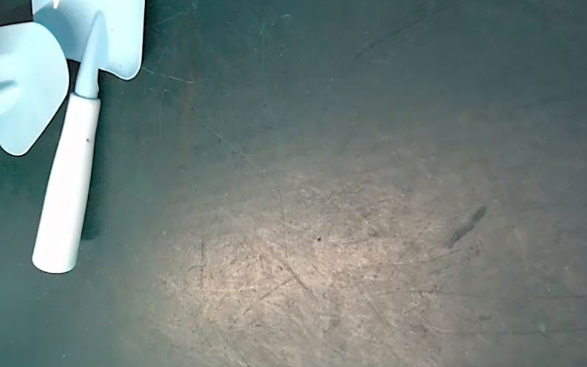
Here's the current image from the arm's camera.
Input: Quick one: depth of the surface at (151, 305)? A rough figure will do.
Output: About 12 inches
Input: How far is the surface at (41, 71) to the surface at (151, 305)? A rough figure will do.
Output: About 6 inches
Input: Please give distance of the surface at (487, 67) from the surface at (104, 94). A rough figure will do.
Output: About 8 inches
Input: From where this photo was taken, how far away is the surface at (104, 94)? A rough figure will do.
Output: About 11 inches
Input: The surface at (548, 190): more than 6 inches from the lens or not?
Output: Yes
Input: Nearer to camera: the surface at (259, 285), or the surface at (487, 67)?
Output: The surface at (487, 67)
